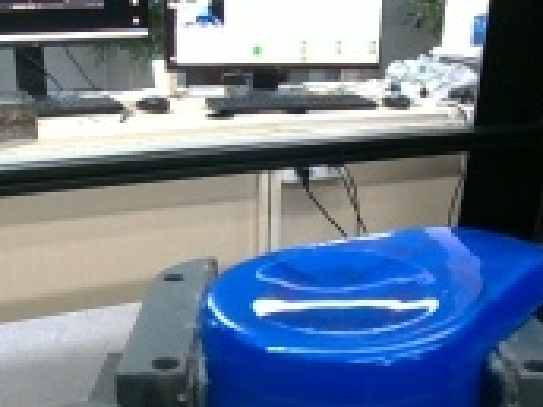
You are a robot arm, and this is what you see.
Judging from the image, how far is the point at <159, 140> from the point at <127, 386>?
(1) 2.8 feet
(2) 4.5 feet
2
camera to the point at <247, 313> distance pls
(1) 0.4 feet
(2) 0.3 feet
2
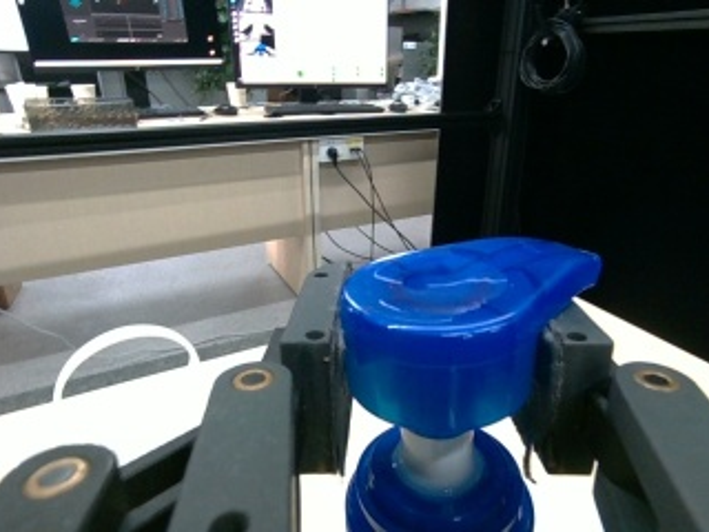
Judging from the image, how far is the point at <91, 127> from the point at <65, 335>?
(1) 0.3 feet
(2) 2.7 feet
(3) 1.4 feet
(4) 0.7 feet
2
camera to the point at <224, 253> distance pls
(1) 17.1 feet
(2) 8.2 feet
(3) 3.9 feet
2
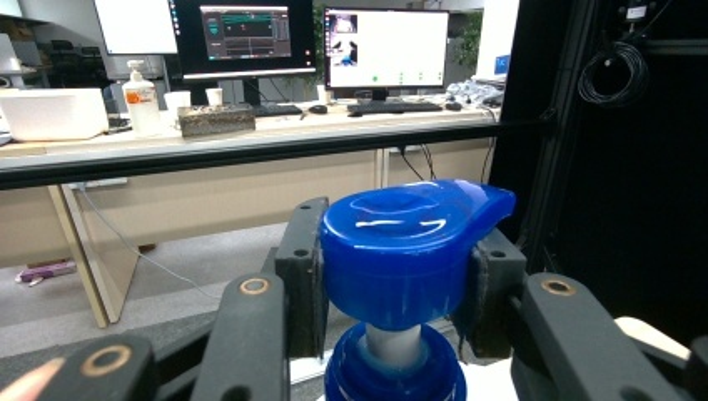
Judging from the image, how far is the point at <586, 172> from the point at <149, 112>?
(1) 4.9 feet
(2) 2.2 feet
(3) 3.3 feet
1
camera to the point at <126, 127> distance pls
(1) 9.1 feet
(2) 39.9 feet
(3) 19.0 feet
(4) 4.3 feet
4
